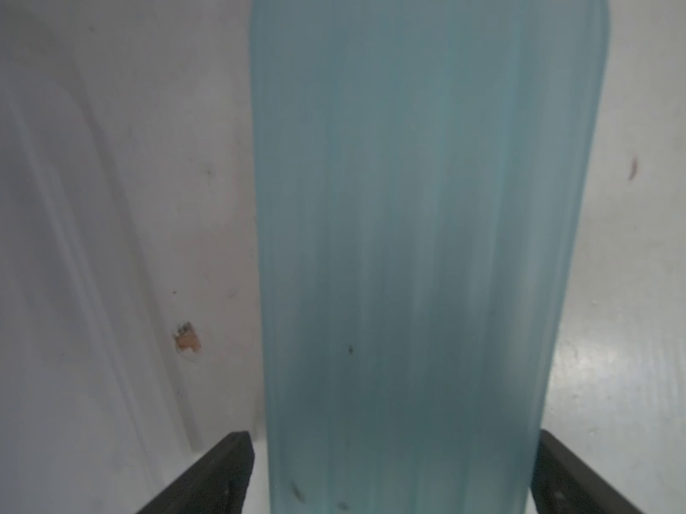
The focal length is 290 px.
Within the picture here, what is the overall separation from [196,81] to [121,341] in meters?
0.084

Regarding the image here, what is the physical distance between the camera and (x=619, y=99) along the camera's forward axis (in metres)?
0.074

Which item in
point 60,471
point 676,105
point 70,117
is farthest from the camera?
point 60,471

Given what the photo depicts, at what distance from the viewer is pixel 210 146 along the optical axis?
0.090 meters

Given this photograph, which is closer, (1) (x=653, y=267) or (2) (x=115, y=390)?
(1) (x=653, y=267)

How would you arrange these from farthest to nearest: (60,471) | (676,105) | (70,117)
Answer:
(60,471)
(70,117)
(676,105)

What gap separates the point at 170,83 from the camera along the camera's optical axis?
8.8 centimetres

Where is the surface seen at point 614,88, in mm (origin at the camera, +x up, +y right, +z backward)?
(42, 72, -74)

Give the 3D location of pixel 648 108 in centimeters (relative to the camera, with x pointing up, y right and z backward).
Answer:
(3.7, 8.2, -7.3)

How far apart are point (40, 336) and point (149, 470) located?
0.060 metres

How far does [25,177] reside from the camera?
9.7cm

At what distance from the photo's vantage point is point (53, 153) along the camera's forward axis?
0.312ft

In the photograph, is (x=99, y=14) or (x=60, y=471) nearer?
(x=99, y=14)

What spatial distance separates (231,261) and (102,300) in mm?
48

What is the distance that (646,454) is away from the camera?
8.9 centimetres

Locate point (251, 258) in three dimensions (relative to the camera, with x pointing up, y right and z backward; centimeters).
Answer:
(-0.1, -2.9, -9.4)

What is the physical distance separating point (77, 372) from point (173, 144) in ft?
0.279

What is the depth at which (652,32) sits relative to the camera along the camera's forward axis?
70 millimetres

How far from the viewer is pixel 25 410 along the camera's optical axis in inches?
4.45

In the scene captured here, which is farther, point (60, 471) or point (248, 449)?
point (60, 471)

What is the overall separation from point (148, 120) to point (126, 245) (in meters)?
0.037

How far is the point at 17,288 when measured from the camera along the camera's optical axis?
10.4cm

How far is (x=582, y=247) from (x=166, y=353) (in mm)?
138
